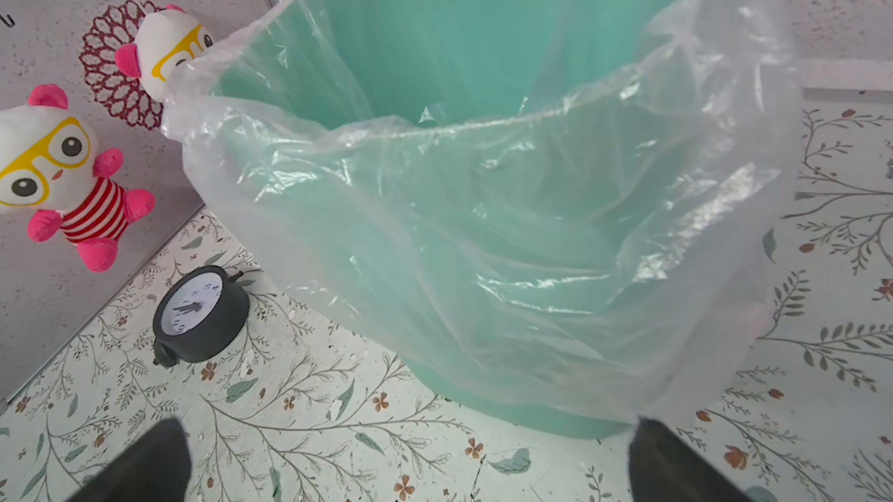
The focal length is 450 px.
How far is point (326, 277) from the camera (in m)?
0.183
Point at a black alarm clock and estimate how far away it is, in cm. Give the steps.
Pixel: (202, 312)
Edge pixels: (153, 322), (249, 306)
Span in pixels = sqrt((249 - 153)^2 + (322 - 306)^2) = 97 px
True span ≈ 9.8 cm
Depth = focal length * true span / span in pixels = 450 * 9.8 / 97 = 45.5 cm
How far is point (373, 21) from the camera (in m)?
0.310
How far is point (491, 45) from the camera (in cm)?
32.7
